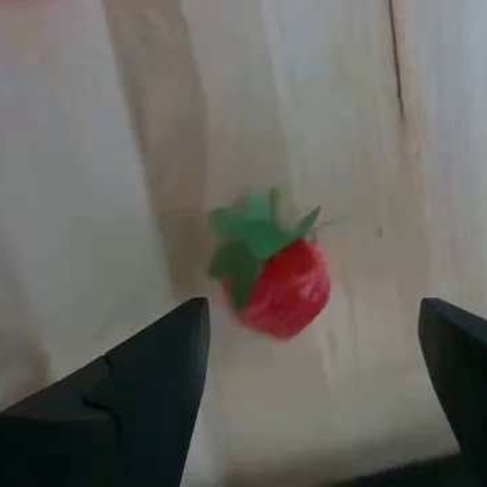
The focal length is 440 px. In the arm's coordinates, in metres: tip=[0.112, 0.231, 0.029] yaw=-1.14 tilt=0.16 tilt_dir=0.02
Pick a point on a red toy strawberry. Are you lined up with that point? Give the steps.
Red toy strawberry: at (267, 265)
Spot straight below the gripper: (321, 302)
Gap right in the picture: about -0.015 m
Gap up in the picture: about 0.010 m
Picture right, in the arm's axes = (cos(yaw), sin(yaw)) = (cos(-1.14), sin(-1.14)) = (0.418, -0.909)
Picture up, in the arm's axes = (-sin(yaw), cos(yaw)) = (0.909, 0.418)
Move = gap right * picture right + gap up * picture up = -0.015 * (0.418, -0.909) + 0.010 * (0.909, 0.418) = (0.003, 0.018) m
Target = tip + move = (0.112, 0.231) + (0.003, 0.018) = (0.115, 0.249) m
Length of the move = sqrt(0.003^2 + 0.018^2) = 0.018 m
Lined up (within 0.02 m)? 0.018 < 0.02, so yes
